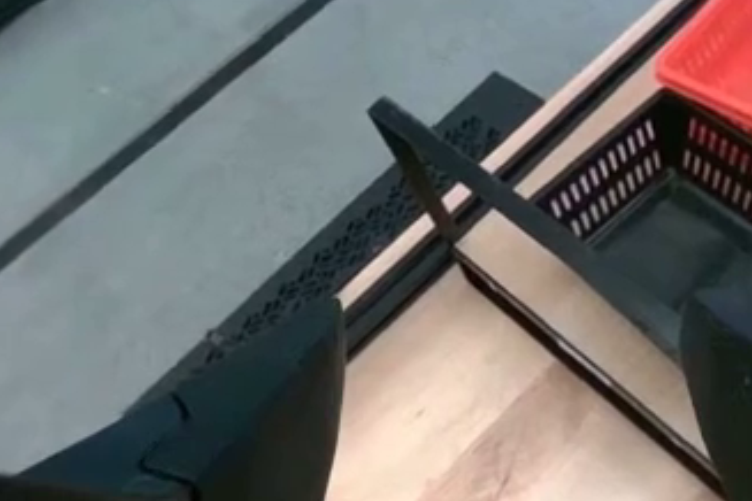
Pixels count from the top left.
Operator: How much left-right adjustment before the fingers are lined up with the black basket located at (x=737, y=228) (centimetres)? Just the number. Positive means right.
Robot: 15
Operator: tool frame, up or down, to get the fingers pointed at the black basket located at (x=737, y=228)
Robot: down
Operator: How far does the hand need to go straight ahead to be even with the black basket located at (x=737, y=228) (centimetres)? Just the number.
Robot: 28
